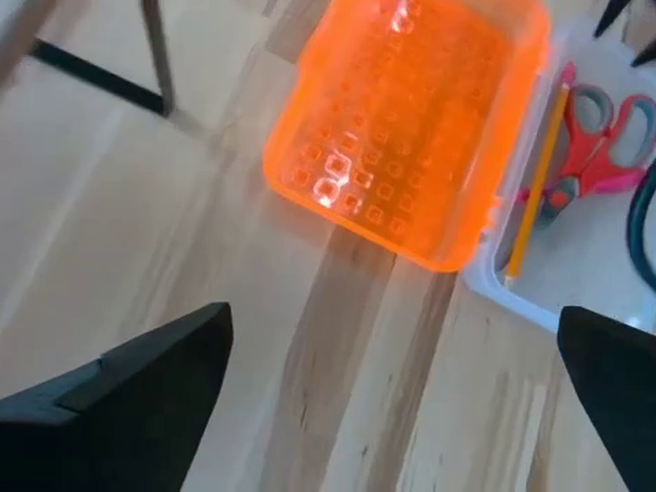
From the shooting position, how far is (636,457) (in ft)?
0.252

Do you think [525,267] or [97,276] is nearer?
[97,276]

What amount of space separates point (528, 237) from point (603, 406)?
0.240m

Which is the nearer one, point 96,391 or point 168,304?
point 96,391

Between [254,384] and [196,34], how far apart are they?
21.3cm

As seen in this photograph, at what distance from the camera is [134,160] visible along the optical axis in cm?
25.8

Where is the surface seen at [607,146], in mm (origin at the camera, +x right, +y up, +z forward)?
(204, 73, 306)

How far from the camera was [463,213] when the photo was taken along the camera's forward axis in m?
0.286

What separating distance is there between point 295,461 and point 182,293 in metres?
0.113

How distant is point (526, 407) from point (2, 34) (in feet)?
1.036

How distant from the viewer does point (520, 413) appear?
0.283m

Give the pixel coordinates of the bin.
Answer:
(526,294)

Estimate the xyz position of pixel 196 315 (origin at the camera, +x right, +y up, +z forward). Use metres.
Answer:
(-0.029, -0.015, 0.099)

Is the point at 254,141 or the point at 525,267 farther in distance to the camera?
the point at 525,267

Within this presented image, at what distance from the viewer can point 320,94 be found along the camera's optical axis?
28.9 centimetres

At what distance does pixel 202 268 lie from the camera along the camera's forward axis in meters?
0.256

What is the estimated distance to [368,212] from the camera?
28.1 cm

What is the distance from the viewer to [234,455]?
0.243m

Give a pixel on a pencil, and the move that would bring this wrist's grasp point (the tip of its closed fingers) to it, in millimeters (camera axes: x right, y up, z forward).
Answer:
(540,171), offset (129, 72, 189)
